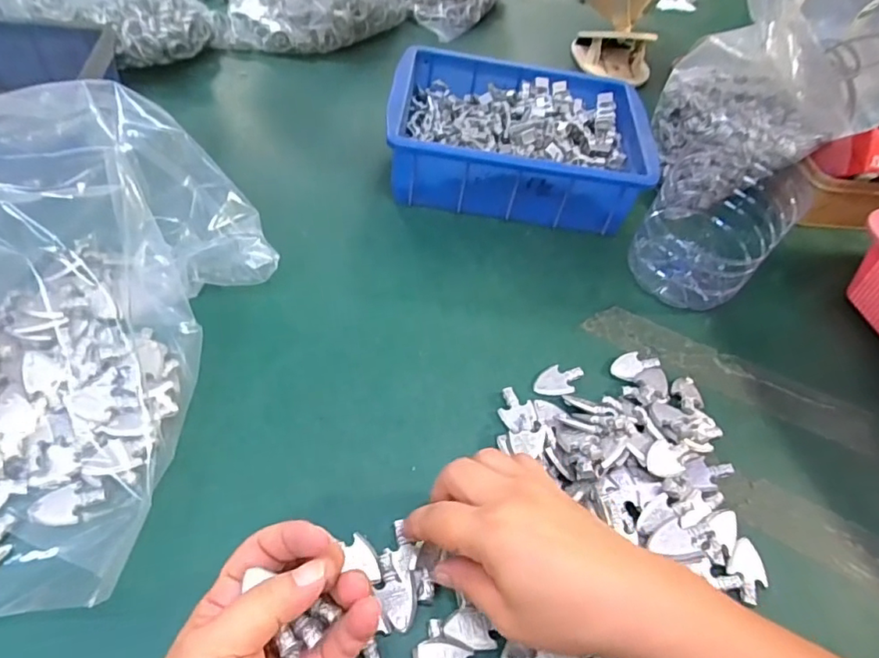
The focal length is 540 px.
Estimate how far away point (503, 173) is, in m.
0.51
